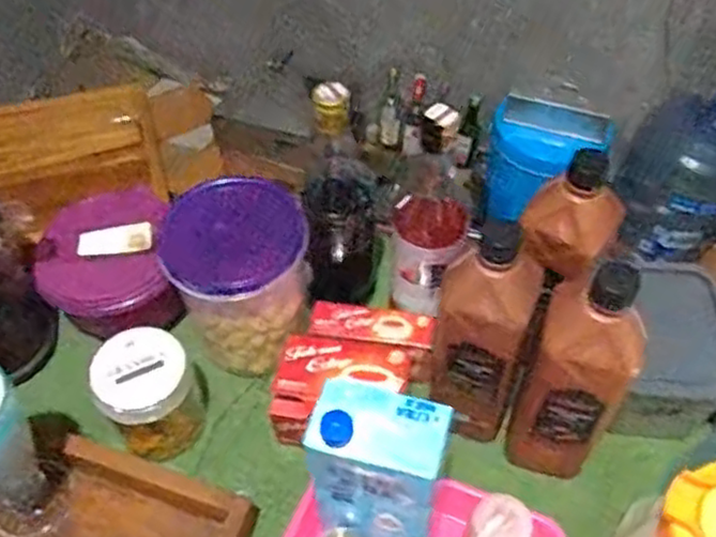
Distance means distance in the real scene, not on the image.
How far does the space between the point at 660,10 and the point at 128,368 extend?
1.40 m

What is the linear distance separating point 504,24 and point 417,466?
1453 millimetres

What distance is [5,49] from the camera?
2.18 meters

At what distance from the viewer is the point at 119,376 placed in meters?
0.65

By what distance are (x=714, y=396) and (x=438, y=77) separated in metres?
1.35

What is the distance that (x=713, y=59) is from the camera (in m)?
1.55

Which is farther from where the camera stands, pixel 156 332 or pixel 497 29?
pixel 497 29

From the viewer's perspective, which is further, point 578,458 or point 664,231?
point 664,231

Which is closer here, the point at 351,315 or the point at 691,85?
the point at 351,315

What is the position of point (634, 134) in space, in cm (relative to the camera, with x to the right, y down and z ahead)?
(63.5, -30.9, 169.8)

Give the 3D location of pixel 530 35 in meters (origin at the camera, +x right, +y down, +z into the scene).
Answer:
(0.404, -0.546, 1.726)

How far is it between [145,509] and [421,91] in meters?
1.43

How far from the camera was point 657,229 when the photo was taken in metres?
1.70

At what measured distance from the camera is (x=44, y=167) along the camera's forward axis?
100.7cm

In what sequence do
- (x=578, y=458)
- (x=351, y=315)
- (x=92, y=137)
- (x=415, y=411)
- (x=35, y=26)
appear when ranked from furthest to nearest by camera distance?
1. (x=35, y=26)
2. (x=92, y=137)
3. (x=351, y=315)
4. (x=578, y=458)
5. (x=415, y=411)

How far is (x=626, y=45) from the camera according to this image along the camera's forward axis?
63.97 inches

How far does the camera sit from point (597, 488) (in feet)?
2.17

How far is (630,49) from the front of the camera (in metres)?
1.62

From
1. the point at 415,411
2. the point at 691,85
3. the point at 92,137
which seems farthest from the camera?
the point at 691,85

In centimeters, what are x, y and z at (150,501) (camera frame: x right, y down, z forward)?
(-18.8, 21.1, 65.9)

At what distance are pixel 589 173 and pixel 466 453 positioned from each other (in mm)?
1228

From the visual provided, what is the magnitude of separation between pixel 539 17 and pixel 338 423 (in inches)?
57.59

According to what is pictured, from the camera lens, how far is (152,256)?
72.7cm
